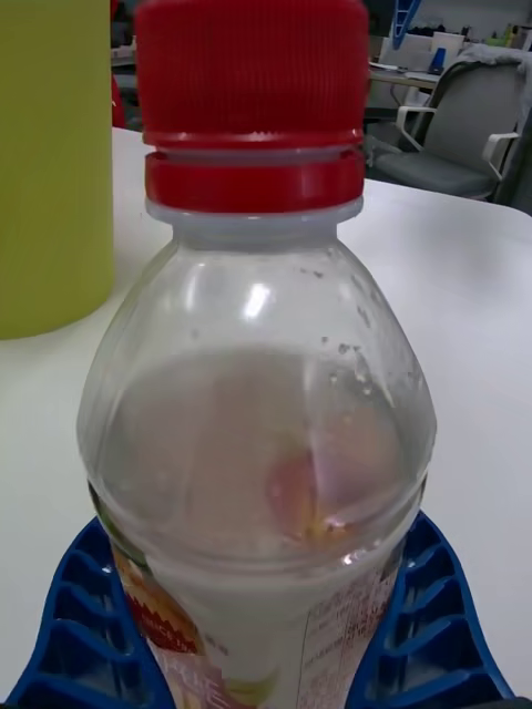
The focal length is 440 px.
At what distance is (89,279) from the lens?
1.106 feet

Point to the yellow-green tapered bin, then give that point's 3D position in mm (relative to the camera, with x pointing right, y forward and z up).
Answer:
[50,166], at (-131, 265, 117)

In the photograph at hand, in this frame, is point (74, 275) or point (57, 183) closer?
point (57, 183)

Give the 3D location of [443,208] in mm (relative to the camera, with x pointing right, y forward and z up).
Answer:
(263, 634, 217)

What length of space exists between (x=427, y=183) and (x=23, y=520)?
2249mm

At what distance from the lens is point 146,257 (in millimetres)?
434

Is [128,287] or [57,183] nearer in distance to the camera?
[57,183]

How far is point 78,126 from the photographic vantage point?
26.6cm

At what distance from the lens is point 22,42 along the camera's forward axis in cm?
21.7

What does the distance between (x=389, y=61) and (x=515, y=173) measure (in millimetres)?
1746

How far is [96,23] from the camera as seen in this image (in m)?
0.250

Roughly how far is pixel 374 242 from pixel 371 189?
0.198 meters

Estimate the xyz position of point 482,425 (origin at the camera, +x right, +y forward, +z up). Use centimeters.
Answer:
(15.1, 29.9, -4.8)

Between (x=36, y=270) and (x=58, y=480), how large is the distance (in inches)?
5.82

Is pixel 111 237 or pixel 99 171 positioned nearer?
pixel 99 171

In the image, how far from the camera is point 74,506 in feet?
0.736

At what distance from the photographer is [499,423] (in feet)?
0.994

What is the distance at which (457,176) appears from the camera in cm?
210.2
